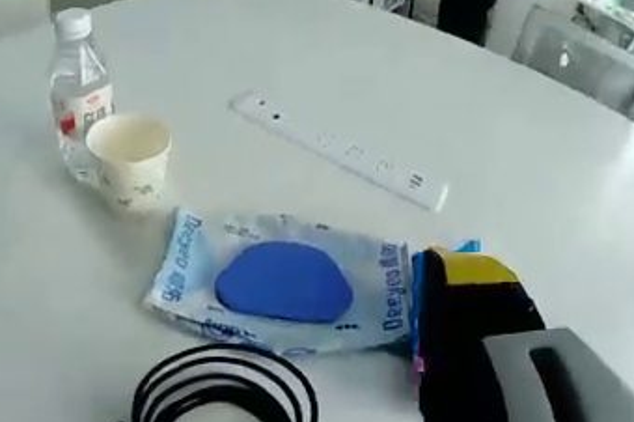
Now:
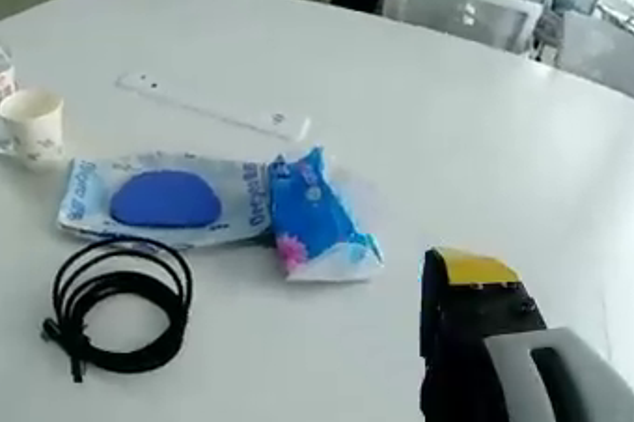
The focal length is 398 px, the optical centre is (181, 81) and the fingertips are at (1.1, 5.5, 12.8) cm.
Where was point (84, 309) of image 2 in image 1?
[169, 419]
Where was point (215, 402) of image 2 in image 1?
out of view
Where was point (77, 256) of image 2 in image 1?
[173, 359]
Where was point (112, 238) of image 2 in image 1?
[218, 334]
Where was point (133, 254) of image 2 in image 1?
[243, 364]
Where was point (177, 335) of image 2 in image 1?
out of view
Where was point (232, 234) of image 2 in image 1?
[362, 339]
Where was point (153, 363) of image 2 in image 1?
out of view
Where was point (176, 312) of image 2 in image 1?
out of view
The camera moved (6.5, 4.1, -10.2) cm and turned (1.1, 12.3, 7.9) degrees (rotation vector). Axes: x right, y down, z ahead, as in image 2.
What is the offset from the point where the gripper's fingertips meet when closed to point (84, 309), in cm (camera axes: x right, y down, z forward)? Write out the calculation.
Match in image 1: (169, 419)
Lens distortion: too large to triangulate
Depth ≈ 29.4 cm
Right of the camera ≈ -8.4 cm
Down from the camera ≈ 19.6 cm
From the fingertips = (right, down, depth) - fingertips = (-8.4, 19.6, 29.4) - (1.1, 5.5, 12.8) = (-9.5, 14.1, 16.6) cm
Between the fingers? no
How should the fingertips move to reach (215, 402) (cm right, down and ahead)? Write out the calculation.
Match in image 1: out of view, so can't triangulate
Depth ≈ 22.6 cm
Right of the camera ≈ 2.5 cm
Down from the camera ≈ 24.2 cm
From the fingertips = (right, down, depth) - fingertips = (2.5, 24.2, 22.6) - (1.1, 5.5, 12.8) = (1.4, 18.7, 9.8) cm
Between the fingers? no
